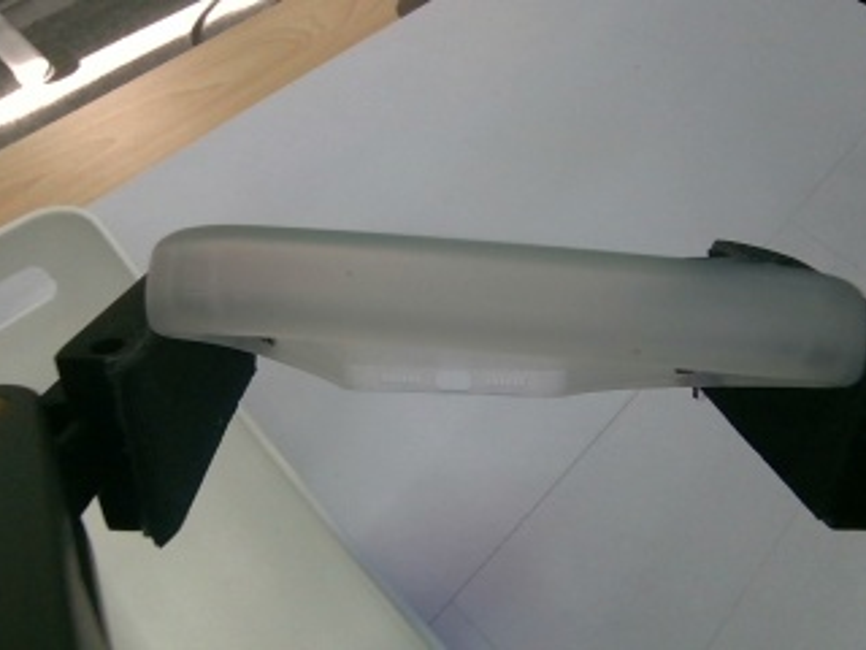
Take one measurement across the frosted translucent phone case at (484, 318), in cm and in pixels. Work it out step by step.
Real size ≈ 8.3 cm
Opposite edges: (151, 297), (864, 343)
Size in pixels = sqrt((864 - 151)^2 + (343 - 297)^2) = 714 px
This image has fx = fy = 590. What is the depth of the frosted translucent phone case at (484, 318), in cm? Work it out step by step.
Depth = focal length * real size / size in pixels = 590 * 8.3 / 714 = 6.9 cm
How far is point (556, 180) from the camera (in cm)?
37.1
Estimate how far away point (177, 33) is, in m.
1.36
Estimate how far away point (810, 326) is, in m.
0.07
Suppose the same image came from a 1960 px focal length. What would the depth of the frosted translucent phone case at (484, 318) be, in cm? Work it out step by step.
Depth = focal length * real size / size in pixels = 1960 * 8.3 / 714 = 22.8 cm
